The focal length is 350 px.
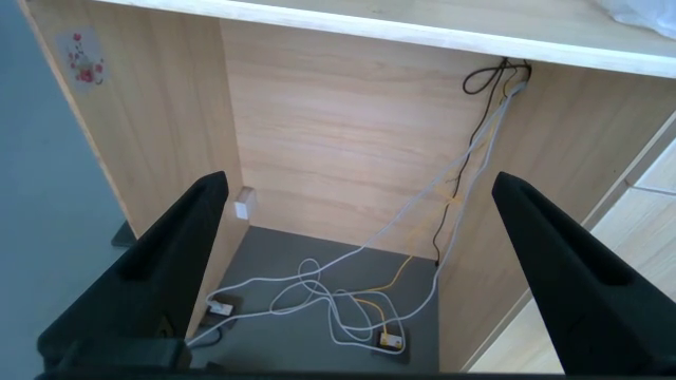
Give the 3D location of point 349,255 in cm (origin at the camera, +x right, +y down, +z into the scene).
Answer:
(3.5, 21.9, 125.6)

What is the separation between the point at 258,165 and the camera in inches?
44.22

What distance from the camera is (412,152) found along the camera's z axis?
3.250 ft

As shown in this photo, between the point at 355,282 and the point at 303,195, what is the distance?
347mm

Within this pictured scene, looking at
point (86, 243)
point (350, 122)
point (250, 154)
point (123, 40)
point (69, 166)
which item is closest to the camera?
point (123, 40)

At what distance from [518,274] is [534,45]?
1.566 feet

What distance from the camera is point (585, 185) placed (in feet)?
1.667

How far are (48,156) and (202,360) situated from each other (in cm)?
118.3

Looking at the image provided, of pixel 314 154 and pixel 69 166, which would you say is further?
pixel 69 166

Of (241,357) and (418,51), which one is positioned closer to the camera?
(418,51)

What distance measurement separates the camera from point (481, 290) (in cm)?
82.5

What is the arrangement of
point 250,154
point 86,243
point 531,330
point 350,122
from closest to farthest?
point 531,330 < point 350,122 < point 250,154 < point 86,243

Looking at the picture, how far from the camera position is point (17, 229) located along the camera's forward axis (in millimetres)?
1314

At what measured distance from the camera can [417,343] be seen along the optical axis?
1070mm

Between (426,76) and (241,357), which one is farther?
(241,357)

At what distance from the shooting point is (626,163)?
0.435 m

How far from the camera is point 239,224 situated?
1.236 meters

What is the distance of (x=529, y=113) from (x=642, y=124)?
31.7 cm

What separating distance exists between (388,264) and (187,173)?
2.419ft

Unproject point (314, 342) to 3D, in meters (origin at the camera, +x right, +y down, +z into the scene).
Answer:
(-0.078, 0.453, 1.066)

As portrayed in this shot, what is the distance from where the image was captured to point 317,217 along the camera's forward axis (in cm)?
124.7

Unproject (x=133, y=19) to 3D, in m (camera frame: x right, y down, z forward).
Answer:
(-0.341, -0.291, 0.568)

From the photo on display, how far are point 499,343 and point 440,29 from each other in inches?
25.58
